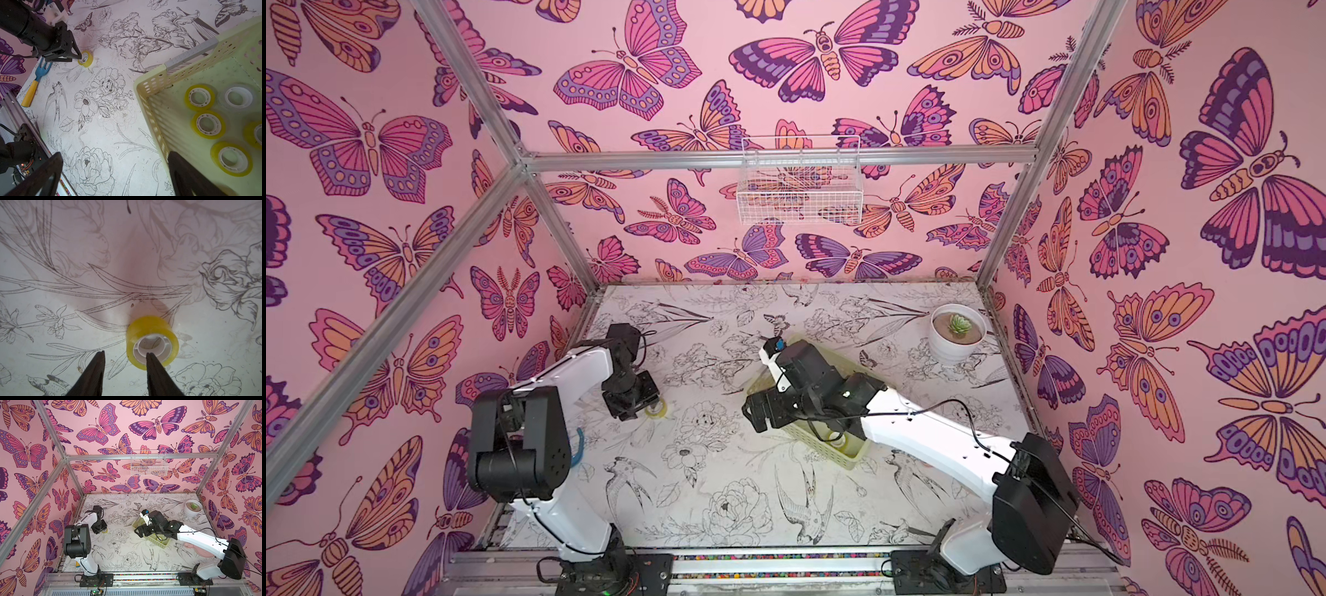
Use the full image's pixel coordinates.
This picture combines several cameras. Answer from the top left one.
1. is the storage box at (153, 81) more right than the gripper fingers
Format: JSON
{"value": true}
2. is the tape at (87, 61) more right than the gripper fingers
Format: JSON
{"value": false}
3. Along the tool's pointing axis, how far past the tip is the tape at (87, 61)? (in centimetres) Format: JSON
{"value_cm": 29.8}
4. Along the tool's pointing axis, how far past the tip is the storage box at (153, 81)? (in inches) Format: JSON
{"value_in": 5.5}
